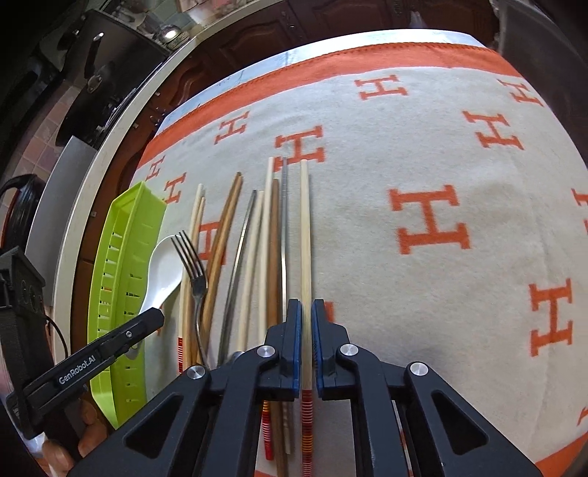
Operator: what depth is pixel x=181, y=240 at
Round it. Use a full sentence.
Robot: Pixel x=181, y=240 lies at roughly 20 cm from the camera.
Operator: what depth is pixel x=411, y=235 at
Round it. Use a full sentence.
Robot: Pixel x=411, y=235 lies at roughly 13 cm from the camera.
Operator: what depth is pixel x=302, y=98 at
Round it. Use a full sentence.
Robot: Pixel x=302, y=98 lies at roughly 20 cm from the camera.
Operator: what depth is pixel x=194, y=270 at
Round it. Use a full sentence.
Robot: Pixel x=194, y=270 lies at roughly 18 cm from the camera.
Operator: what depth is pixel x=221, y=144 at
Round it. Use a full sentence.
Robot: Pixel x=221, y=144 lies at roughly 23 cm from the camera.
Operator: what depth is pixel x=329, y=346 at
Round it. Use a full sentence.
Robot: Pixel x=329, y=346 lies at roughly 8 cm from the camera.
